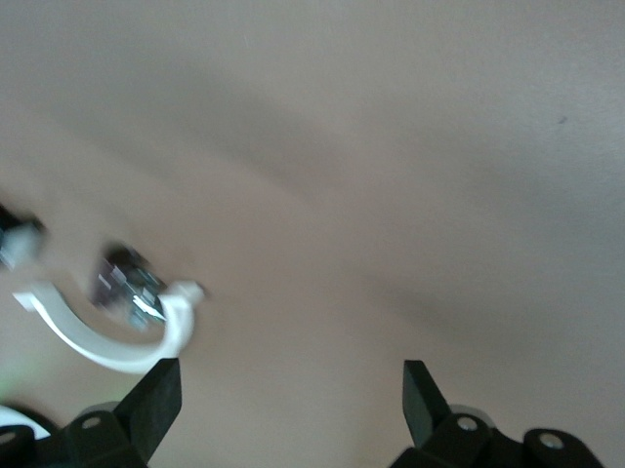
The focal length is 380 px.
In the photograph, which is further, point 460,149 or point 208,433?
point 208,433

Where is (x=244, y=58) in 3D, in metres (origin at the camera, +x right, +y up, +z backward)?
(-0.047, 0.119, -0.249)

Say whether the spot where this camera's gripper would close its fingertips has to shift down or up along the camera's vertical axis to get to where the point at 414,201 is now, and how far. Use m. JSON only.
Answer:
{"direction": "up", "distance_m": 0.089}

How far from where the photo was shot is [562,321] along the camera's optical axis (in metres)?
0.29

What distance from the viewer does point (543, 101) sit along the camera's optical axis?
22.5cm

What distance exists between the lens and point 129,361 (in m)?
0.40

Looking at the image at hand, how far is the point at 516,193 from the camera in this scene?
0.25m

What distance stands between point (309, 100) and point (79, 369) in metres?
0.42

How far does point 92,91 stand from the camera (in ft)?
0.92

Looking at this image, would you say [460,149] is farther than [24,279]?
No

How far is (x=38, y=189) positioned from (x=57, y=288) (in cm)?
11.2

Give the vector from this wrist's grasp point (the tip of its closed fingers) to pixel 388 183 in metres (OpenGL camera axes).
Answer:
(0.062, 0.101, -0.103)

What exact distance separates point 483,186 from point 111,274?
1.026ft

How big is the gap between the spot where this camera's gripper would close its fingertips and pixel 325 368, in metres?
0.21

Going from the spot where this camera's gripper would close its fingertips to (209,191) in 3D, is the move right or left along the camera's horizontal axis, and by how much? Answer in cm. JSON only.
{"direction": "left", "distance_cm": 7.4}

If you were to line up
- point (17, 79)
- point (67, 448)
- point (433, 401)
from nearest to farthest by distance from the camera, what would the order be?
point (67, 448) < point (433, 401) < point (17, 79)

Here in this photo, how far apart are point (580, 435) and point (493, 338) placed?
13.4cm

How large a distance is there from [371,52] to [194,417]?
0.43m

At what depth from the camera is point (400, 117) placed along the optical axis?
0.806 feet

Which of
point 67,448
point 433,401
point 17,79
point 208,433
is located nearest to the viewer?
point 67,448

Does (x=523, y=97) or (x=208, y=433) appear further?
(x=208, y=433)

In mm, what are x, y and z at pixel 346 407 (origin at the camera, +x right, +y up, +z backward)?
(31, -172, -382)

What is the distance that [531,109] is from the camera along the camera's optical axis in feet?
0.75

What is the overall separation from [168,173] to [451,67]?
0.22 metres

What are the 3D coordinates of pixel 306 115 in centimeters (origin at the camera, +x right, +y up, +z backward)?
(-0.6, 8.4, -25.7)

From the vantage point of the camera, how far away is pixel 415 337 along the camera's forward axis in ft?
1.06

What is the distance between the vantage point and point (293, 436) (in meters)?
0.42
